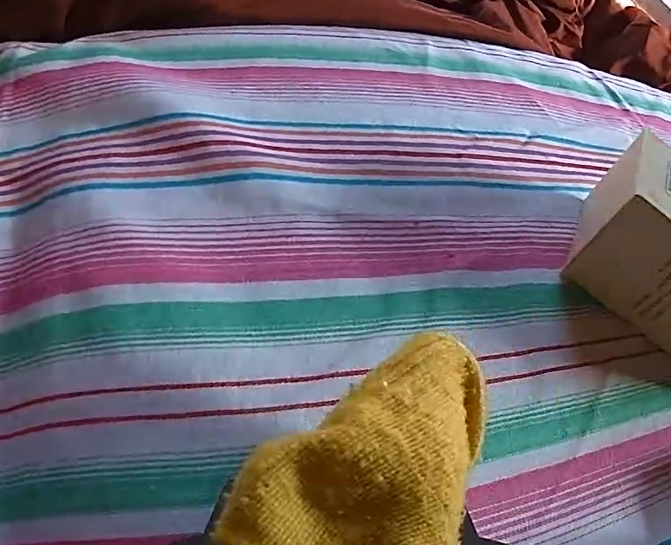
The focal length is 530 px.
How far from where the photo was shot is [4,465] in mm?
117

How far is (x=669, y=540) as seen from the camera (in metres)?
0.14

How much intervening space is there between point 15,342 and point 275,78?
0.485ft

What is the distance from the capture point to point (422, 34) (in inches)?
10.96

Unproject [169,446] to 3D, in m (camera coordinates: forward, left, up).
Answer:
(0.125, 0.043, -0.043)

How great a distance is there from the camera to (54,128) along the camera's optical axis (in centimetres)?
18.0

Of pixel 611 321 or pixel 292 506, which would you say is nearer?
pixel 292 506

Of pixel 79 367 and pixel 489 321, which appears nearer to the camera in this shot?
pixel 79 367

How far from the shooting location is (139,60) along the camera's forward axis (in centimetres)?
20.6

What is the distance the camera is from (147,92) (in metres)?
0.19

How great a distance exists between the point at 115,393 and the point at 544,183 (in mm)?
189

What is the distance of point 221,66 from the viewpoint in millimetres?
215

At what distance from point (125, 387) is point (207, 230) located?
5.8 centimetres

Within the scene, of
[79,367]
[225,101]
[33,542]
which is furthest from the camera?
[225,101]

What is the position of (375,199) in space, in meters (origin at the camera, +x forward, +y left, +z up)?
(0.189, -0.014, 0.026)

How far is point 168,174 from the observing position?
6.91 inches

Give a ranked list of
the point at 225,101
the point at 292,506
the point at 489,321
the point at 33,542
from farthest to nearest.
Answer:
the point at 225,101
the point at 489,321
the point at 33,542
the point at 292,506

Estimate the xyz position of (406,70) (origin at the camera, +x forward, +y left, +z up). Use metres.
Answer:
(0.242, -0.033, 0.099)

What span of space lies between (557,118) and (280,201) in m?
0.16

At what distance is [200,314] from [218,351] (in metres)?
0.01

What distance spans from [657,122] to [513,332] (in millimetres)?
226

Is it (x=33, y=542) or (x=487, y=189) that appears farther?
(x=487, y=189)

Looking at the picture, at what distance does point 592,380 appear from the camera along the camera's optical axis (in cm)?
16.8
